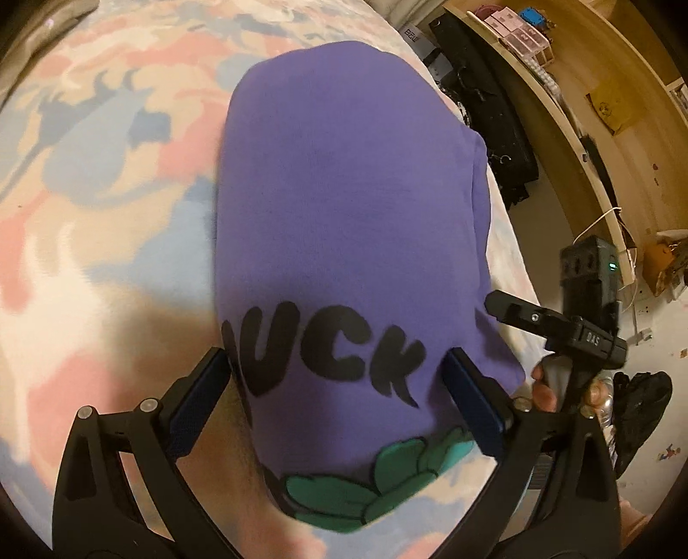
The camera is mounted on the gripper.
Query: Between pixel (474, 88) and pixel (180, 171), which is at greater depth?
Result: It's pixel (474, 88).
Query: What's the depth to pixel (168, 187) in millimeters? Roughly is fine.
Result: The depth is 150 mm.
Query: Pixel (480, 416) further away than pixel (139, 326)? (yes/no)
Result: no
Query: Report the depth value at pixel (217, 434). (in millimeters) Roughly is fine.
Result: About 122 mm from the camera.
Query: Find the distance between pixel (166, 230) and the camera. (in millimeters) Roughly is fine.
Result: That's 143 mm.
